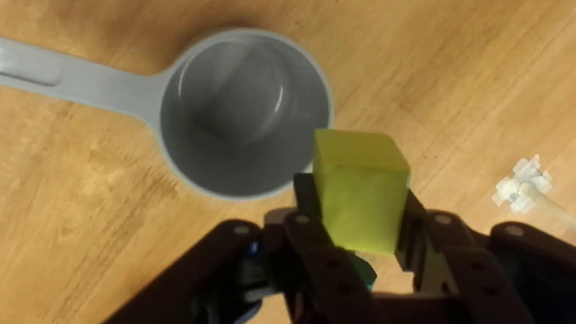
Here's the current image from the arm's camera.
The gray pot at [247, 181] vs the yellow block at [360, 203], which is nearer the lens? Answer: The nearer one is the yellow block.
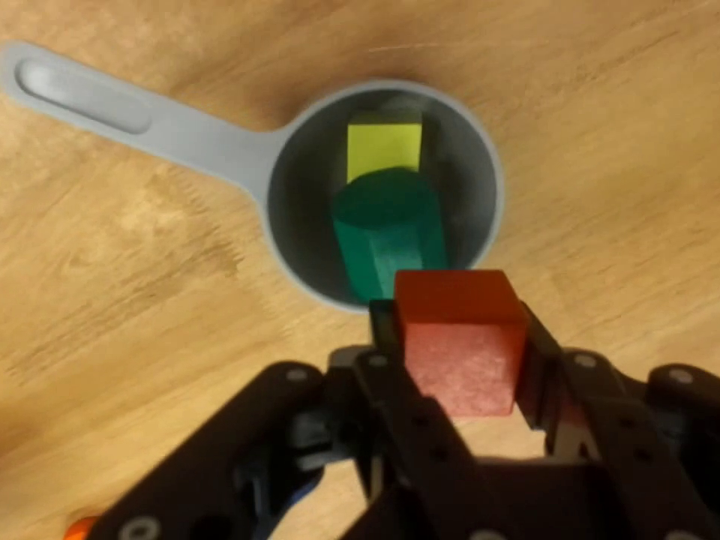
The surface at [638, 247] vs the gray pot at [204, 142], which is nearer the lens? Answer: The nearer one is the gray pot at [204, 142].
